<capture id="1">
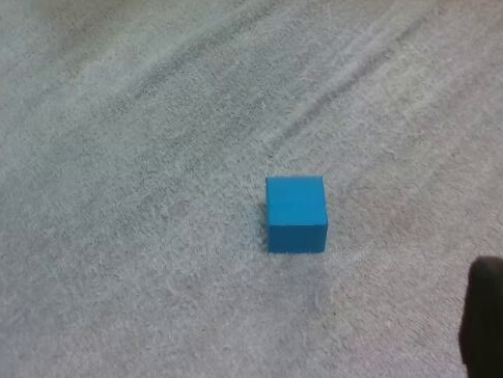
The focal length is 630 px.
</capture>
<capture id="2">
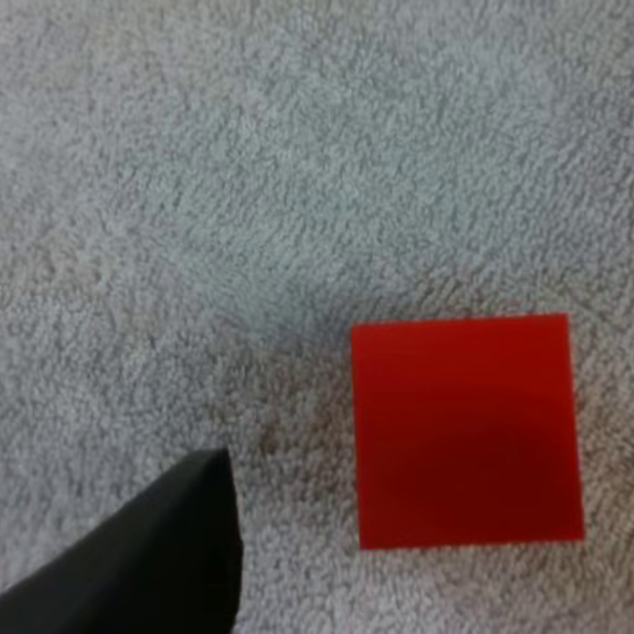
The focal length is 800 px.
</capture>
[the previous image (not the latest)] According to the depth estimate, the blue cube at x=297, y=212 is 15.7 in from the camera.
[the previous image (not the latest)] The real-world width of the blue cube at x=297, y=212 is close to 1.5 in.
